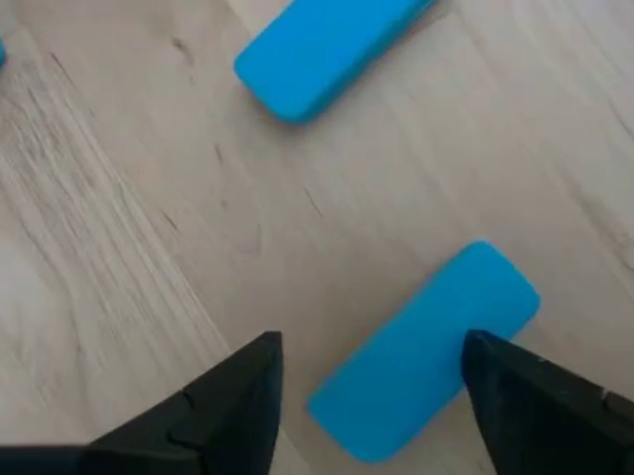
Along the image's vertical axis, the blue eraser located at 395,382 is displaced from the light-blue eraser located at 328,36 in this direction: down.
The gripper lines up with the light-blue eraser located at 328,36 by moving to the left.
